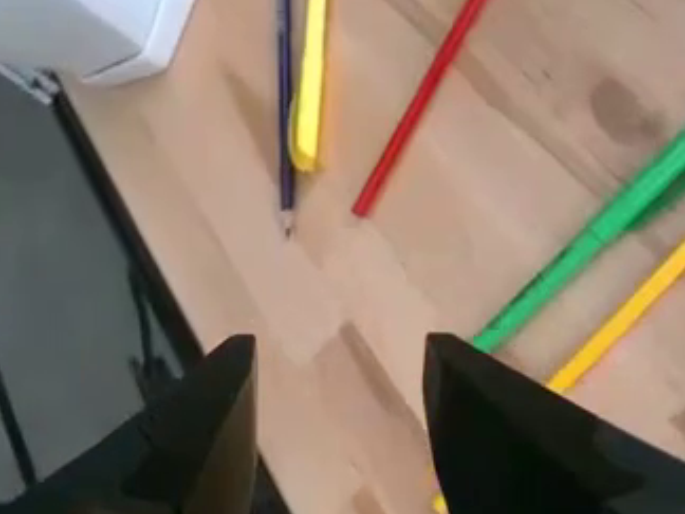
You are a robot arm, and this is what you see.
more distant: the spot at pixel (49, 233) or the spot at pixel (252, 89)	the spot at pixel (49, 233)
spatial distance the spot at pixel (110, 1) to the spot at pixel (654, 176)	30.1 cm
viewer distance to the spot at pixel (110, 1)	38.4 cm
